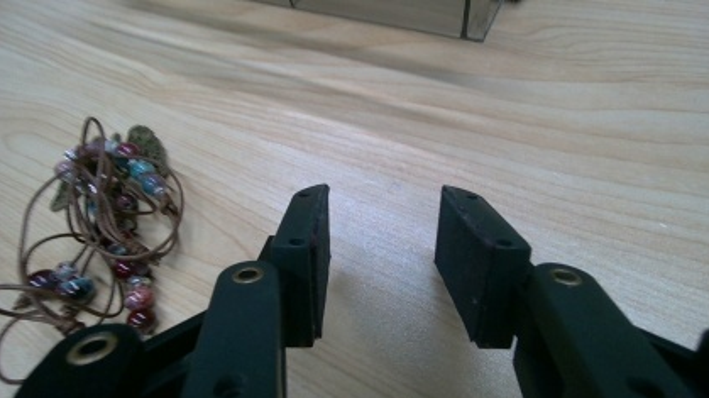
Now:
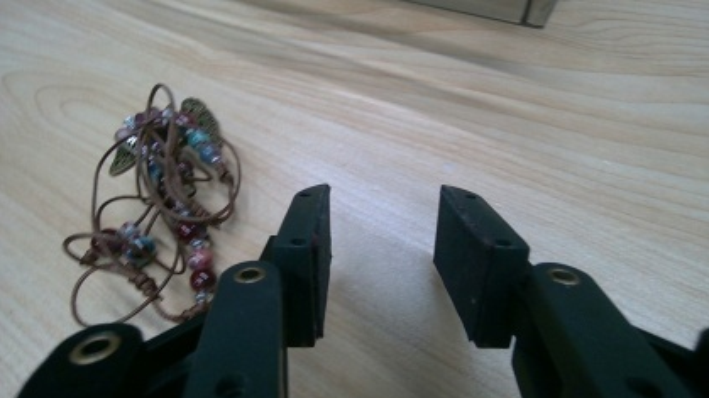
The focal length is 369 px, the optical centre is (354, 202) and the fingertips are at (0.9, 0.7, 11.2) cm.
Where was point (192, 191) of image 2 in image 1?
[133, 226]
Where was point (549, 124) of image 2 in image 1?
[499, 137]
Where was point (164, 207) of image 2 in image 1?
[100, 245]
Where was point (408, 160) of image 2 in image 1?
[356, 181]
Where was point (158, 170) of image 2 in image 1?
[96, 205]
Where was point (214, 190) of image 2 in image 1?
[158, 222]
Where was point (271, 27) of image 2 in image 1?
[223, 48]
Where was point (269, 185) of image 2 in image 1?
[215, 214]
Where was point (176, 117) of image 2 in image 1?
[119, 148]
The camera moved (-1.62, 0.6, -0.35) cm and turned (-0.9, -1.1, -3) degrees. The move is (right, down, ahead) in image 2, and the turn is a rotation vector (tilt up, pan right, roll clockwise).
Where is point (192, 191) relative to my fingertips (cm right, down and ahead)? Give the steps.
Match in image 1: (133, 226)
Lens distortion: small
With the camera's turn undone = (133, 226) rotated by (0.9, 1.1, 3) degrees = (142, 209)
Shift in x = 142 - 192 = -50 px
Pixels from centre = 142 - 354 = -212 px
Depth = (focal length * move right - pixels from centre * move ahead) / shift = (369 * (-1.62) - (-212) * (-0.35)) / (-50) = (-597.78 - 74.2) / (-50) = -671.98 / (-50) = 13.4 cm
Right of the camera = (x - centre x) * depth / focal length = (192 - 354) * 13.4 / 369 = -5.9 cm
Down from the camera = (y - centre y) * depth / focal length = (191 - 202) * 13.4 / 369 = -0.4 cm
Offset = (right, down, depth) - fingertips = (-5.9, -0.4, 13.4) - (0.9, 0.7, 11.2) = (-6.8, -1.1, 2.2) cm
Would the fingertips close on that exact spot? no
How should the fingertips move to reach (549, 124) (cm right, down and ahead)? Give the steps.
Match in image 1: (499, 137)
Lens distortion: small
With the camera's turn undone = (499, 137) rotated by (0.9, 1.1, 3) degrees = (511, 138)
Shift in x = 511 - 549 = -38 px
Pixels from centre = 511 - 354 = 157 px
Depth = (focal length * move right - pixels from centre * move ahead) / shift = (369 * (-1.62) - 157 * (-0.35)) / (-38) = (-597.78 - (-54.95)) / (-38) = -542.83 / (-38) = 14.3 cm
Right of the camera = (x - centre x) * depth / focal length = (549 - 354) * 14.3 / 369 = 7.6 cm
Down from the camera = (y - centre y) * depth / focal length = (124 - 202) * 14.3 / 369 = -3.0 cm
Offset = (right, down, depth) - fingertips = (7.6, -3.0, 14.3) - (0.9, 0.7, 11.2) = (6.7, -3.7, 3.1) cm
Would the fingertips close on that exact spot? no
